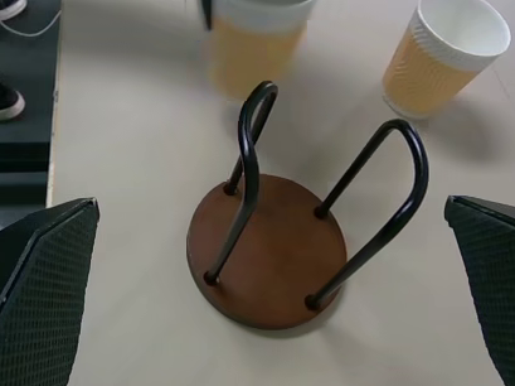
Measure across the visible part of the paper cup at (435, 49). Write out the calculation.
Real span ≈ 6.4 cm
Endpoints: (410, 20), (466, 84)
Span in the image = √((466 − 410)² + (84 − 20)²) = 85 px
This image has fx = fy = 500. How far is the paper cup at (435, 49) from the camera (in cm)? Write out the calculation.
Distance from the camera = focal length × real span / span in the image = 500 × 6.4 / 85 = 37.6 cm
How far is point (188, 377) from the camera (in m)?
0.280
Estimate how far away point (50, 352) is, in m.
0.077
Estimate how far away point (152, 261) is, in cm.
31.1
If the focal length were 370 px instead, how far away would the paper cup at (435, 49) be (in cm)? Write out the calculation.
Distance from the camera = focal length × real span / span in the image = 370 × 6.4 / 85 = 27.9 cm
